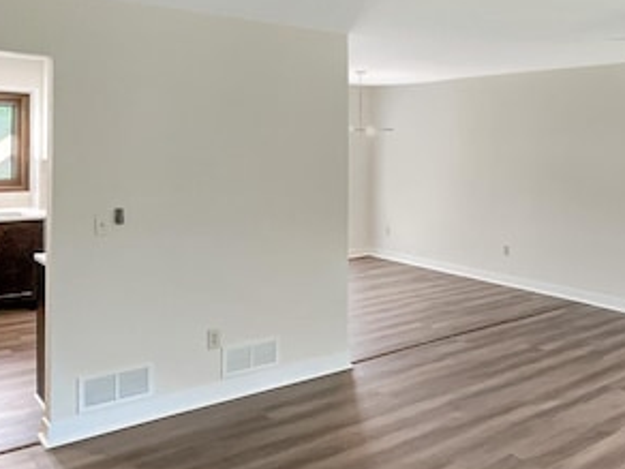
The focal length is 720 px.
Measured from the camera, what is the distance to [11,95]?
776 centimetres

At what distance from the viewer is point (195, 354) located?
460 cm

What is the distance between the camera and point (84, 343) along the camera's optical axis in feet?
13.7

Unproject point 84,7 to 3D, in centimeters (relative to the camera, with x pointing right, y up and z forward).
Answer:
(-116, 118, 407)

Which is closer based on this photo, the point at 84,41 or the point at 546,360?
the point at 84,41

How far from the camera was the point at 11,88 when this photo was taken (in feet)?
25.0

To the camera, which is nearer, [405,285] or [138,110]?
[138,110]

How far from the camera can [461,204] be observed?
876 cm

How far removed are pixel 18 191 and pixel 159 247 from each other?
13.3 feet

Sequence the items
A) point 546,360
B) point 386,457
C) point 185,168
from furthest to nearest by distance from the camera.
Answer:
point 546,360 → point 185,168 → point 386,457

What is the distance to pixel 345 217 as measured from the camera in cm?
521

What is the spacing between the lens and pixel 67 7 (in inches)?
158

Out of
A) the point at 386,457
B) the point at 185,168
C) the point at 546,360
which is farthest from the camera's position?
the point at 546,360

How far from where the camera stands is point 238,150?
15.4 ft

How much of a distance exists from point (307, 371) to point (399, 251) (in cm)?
500

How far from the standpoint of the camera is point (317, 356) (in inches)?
202

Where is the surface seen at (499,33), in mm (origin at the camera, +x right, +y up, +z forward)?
(1347, 1426, 5060)

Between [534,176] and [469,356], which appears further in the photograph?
[534,176]

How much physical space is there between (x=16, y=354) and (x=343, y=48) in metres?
3.43

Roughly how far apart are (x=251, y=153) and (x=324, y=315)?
128 centimetres

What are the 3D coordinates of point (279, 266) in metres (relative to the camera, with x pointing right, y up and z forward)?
(-0.20, -0.23, 4.92)

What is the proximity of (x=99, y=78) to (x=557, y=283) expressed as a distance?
17.4ft

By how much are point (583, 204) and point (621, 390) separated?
3068mm
